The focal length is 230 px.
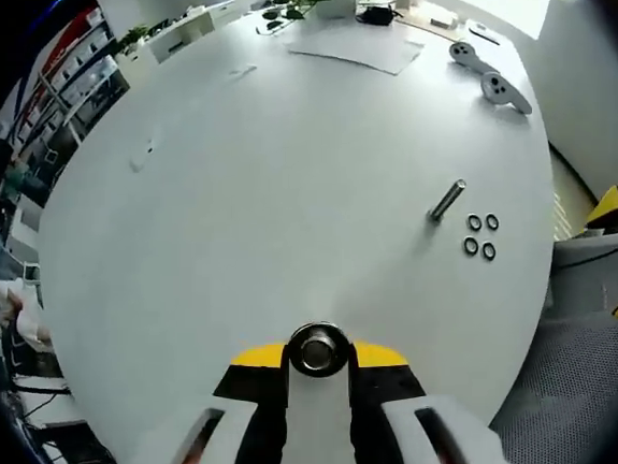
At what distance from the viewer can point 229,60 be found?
1.323ft

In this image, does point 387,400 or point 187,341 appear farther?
point 187,341

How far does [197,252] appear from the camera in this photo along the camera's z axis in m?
0.216

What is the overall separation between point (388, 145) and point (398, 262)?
0.138 metres

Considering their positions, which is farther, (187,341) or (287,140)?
(287,140)

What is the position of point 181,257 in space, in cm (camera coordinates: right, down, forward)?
(-13.8, 2.5, 21.6)

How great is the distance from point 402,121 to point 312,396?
32.1cm

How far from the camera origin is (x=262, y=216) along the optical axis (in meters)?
0.221

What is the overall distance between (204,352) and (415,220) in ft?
0.777

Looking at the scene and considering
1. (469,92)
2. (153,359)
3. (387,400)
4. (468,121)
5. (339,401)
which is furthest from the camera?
(469,92)

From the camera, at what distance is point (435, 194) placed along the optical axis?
0.209 meters

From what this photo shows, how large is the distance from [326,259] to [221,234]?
108 millimetres

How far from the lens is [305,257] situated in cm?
20.0

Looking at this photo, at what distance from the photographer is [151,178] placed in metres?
0.273

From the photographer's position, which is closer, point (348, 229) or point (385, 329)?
point (385, 329)

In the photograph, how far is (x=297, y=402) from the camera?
0.152 m

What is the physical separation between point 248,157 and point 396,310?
0.227m

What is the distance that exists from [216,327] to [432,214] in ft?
0.748

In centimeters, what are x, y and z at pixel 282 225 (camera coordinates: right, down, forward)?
(-2.5, -0.7, 21.5)

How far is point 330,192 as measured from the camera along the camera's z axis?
222mm

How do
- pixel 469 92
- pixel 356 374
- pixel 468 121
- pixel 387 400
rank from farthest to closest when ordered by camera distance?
pixel 469 92
pixel 468 121
pixel 356 374
pixel 387 400

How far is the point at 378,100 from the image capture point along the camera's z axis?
27.5 cm

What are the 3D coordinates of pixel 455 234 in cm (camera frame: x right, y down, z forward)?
(14.3, 0.1, 19.0)
